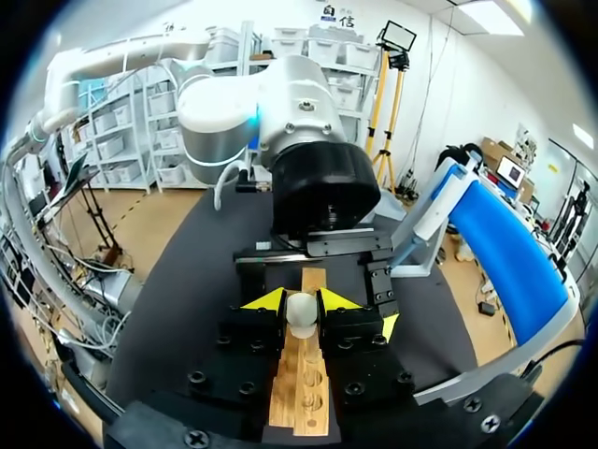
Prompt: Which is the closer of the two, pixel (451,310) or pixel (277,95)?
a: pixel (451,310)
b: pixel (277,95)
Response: b

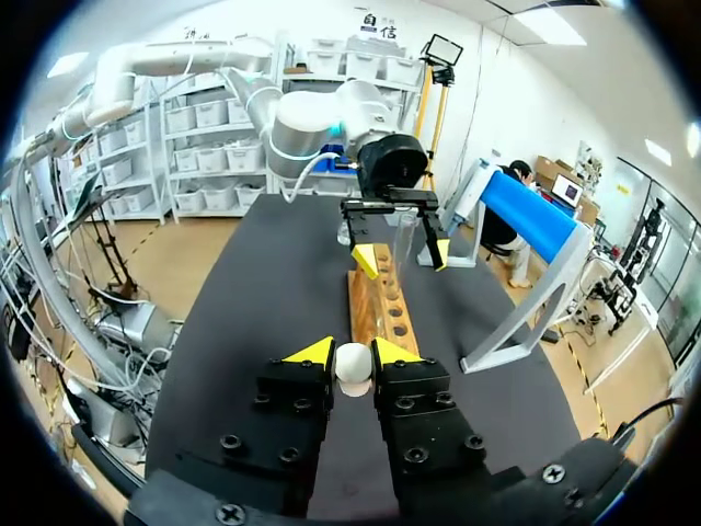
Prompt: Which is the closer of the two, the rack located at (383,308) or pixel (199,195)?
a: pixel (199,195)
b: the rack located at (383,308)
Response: b

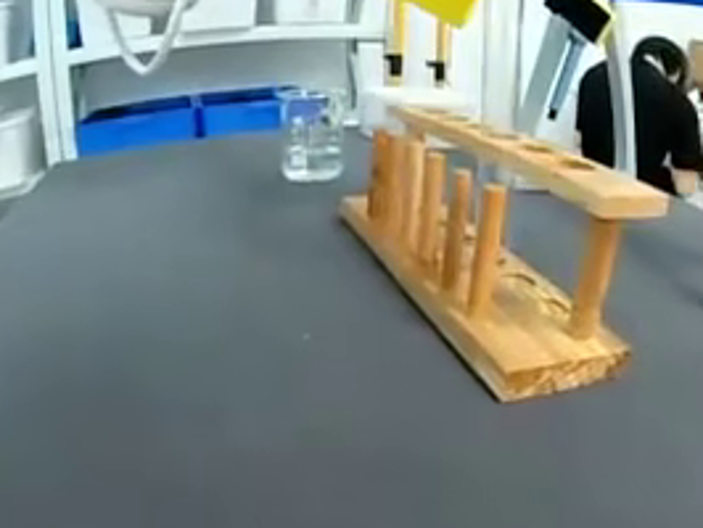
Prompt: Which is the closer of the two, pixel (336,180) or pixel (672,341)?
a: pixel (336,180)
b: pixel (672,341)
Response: b

